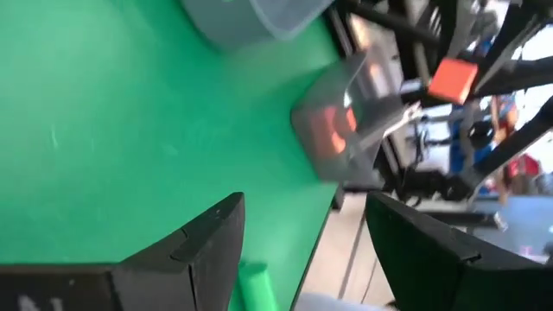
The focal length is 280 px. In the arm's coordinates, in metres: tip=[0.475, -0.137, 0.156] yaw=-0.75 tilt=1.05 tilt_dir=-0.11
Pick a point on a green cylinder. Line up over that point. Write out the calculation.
Green cylinder: at (256, 285)
Going straight down, the gripper lands at: (123, 210)
Gap right in the image ~ 0.107 m
Gap up in the image ~ -0.065 m
Image right, in the arm's axes = (cos(yaw), sin(yaw)) = (cos(-0.75), sin(-0.75)) = (0.732, -0.682)
Image up, in the arm's axes = (-sin(yaw), cos(yaw)) = (0.682, 0.732)
Move = gap right * image right + gap up * image up = 0.107 * (0.732, -0.682) + (-0.065) * (0.682, 0.732) = (0.034, -0.121) m
New position = tip + move = (0.475, -0.137) + (0.034, -0.121) = (0.509, -0.258) m
Distance to move = sqrt(0.034**2 + (-0.121)**2) = 0.126 m
Lined up before moving (within 0.02 m)? 0.126 >= 0.02, so no
